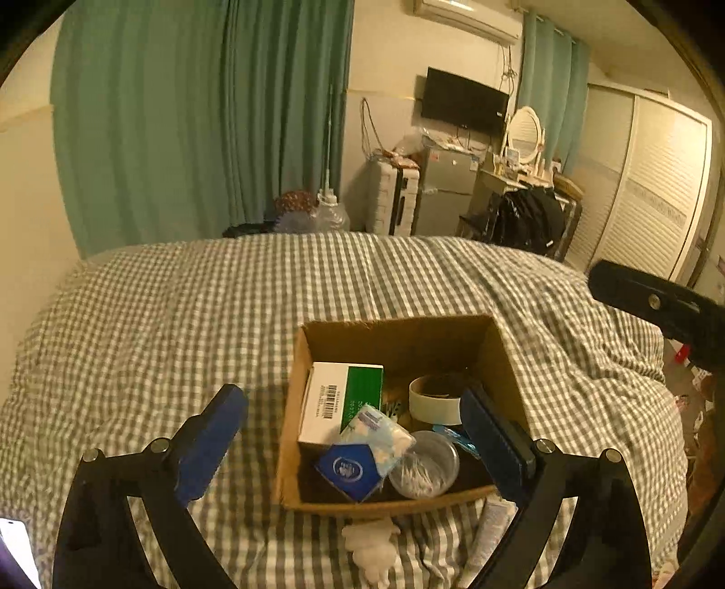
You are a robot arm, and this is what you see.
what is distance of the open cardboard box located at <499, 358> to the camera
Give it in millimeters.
268 mm

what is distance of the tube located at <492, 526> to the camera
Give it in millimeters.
202 mm

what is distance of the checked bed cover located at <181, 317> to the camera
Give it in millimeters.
418 mm

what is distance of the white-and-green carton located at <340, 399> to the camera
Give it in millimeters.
261 mm

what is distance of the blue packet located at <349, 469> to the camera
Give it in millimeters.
201 mm

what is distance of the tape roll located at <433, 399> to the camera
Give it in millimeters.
265 mm

